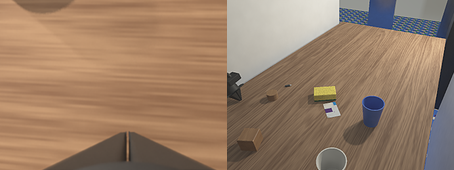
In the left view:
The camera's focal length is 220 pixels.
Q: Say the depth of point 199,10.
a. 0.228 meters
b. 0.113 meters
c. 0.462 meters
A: b
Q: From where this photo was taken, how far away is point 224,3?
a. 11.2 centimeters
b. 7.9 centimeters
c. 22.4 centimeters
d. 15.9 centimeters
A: a
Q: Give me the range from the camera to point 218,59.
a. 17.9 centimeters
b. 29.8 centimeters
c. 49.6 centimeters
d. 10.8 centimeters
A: d
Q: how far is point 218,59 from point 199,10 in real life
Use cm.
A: 2.6 centimeters
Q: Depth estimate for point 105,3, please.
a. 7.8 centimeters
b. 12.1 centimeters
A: b
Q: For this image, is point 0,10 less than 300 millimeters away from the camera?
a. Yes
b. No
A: a
